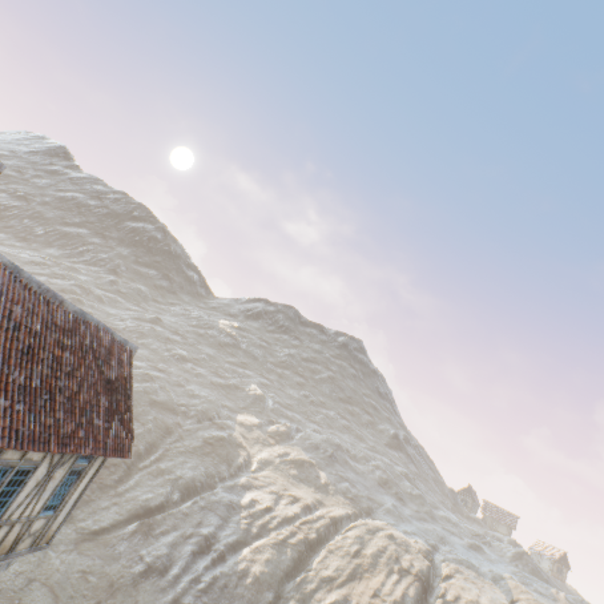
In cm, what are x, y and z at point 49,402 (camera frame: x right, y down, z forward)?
(-617, 240, 1093)

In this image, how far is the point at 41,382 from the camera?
10707 millimetres

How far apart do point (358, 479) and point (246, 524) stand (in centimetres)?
2607

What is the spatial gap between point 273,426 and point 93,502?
31.7 meters

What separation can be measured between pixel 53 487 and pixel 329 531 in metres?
36.7

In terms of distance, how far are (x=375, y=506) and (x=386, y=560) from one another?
15.1 meters

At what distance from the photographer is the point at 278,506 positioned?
43.8 meters

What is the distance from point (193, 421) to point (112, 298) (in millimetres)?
39456

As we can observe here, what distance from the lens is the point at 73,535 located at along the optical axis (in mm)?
30326

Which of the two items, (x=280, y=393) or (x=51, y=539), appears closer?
(x=51, y=539)

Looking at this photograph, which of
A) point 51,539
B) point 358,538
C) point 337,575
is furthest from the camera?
point 358,538

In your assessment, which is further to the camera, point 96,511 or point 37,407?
point 96,511

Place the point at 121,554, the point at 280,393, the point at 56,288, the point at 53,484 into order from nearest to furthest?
the point at 53,484 < the point at 121,554 < the point at 56,288 < the point at 280,393

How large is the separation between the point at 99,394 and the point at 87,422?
1210mm

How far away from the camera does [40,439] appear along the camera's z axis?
33.6 feet

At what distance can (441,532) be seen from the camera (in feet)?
194

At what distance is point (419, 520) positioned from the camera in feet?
194

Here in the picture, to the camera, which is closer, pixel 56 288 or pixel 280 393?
pixel 56 288

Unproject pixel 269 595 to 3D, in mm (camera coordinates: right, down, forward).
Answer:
(-2265, 20664, 32778)

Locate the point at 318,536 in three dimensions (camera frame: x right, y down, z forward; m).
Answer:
(1.60, 21.40, 41.76)

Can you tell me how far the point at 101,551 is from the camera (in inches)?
1188

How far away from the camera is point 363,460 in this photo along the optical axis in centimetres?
7037

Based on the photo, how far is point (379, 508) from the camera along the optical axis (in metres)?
55.4
